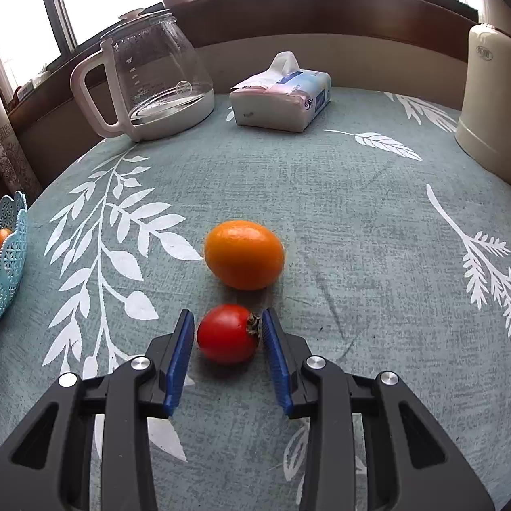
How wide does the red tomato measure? ~0.029 m
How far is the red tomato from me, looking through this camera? ~0.105 m
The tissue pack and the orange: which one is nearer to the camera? the orange
